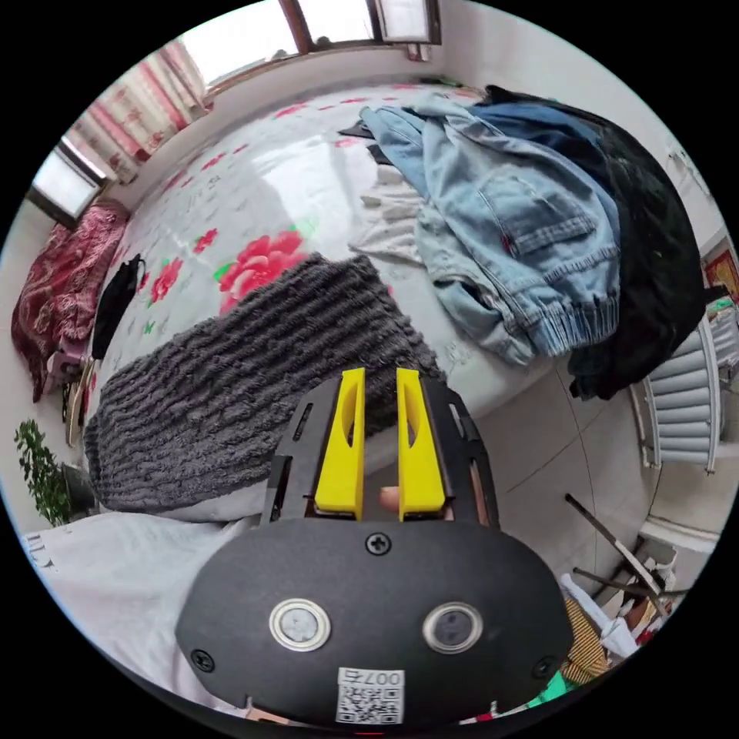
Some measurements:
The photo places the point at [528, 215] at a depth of 7 inches.
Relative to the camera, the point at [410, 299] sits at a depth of 11 inches.
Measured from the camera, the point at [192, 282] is 14 inches away.
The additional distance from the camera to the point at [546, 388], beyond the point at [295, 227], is 22 inches.
